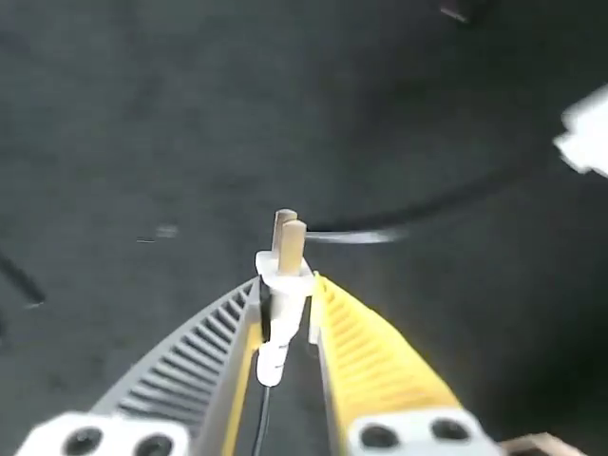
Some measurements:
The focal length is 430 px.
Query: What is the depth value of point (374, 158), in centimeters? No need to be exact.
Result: 20
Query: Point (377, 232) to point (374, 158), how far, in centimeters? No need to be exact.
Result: 4
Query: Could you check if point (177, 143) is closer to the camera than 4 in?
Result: No
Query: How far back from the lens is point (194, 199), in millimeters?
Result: 215
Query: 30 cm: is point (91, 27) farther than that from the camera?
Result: No
